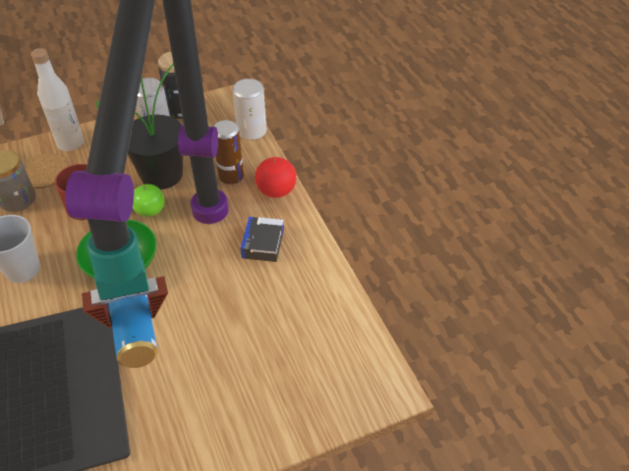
Quick check: how far is the coaster seen at 44,169 from the surface at 562,134?
Approximately 2.2 m
Quick check: how far is the cup seen at 22,256 from the can seen at 133,332?
Approximately 0.4 m
Quick check: how far is the surface at 456,116 from the box seen at 262,238?
Approximately 1.9 m
Quick check: how far is the surface at 153,201 from the surface at 407,313?
Approximately 1.2 m
Quick check: how far is the surface at 13,146 from the surface at 586,132?
Approximately 2.3 m
What's the distance to the box seen at 262,238 from the camera position?
Approximately 1.3 m
